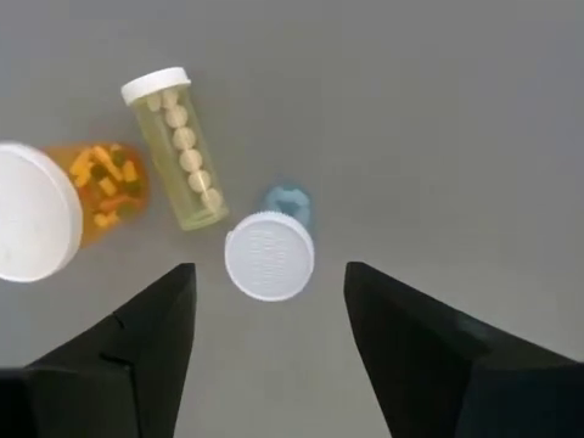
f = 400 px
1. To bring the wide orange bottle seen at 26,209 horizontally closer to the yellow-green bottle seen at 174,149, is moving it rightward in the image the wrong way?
no
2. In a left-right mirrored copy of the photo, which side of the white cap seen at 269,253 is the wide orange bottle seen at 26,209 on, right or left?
right
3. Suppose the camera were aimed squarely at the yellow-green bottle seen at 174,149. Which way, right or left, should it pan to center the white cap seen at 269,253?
right
